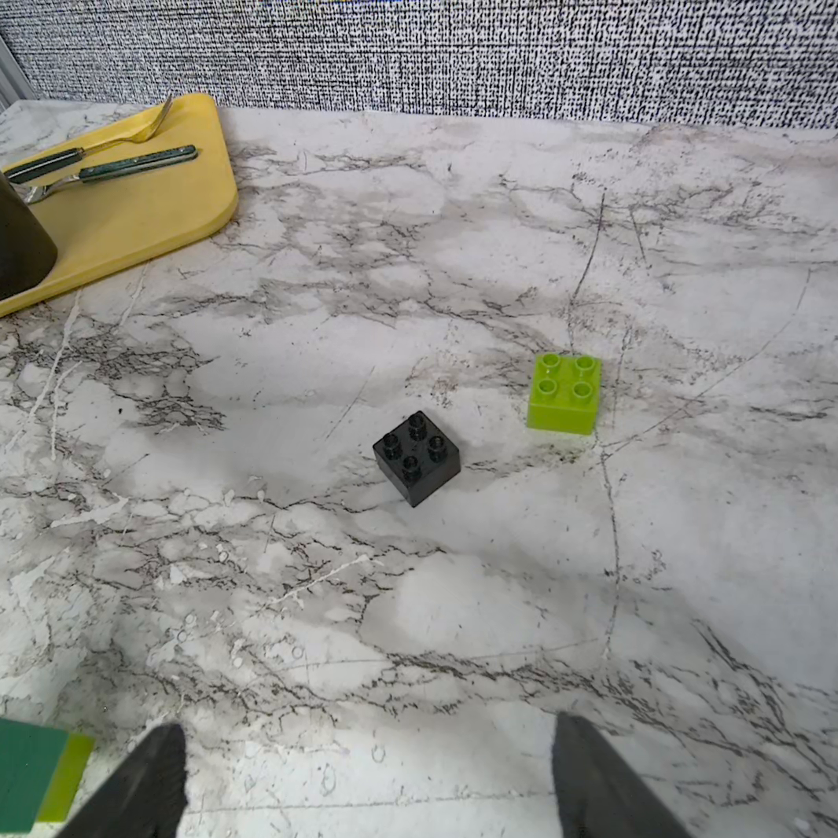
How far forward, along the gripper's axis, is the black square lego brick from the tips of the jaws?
17.1 cm
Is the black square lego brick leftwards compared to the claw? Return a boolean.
False
